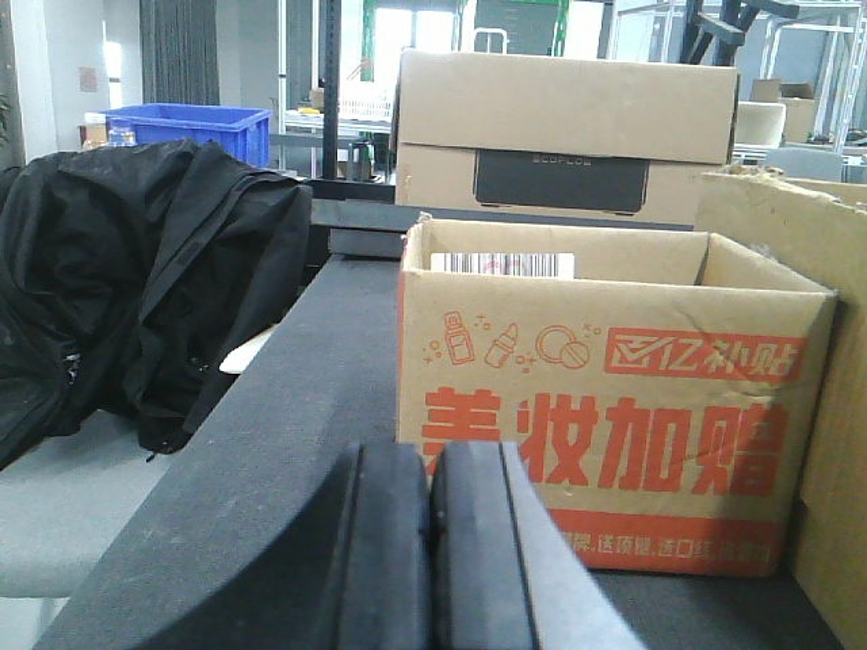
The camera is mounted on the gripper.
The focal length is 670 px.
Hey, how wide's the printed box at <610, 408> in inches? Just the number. 8
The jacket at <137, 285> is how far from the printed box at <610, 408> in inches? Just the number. 36
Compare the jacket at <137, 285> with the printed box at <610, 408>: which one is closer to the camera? printed box
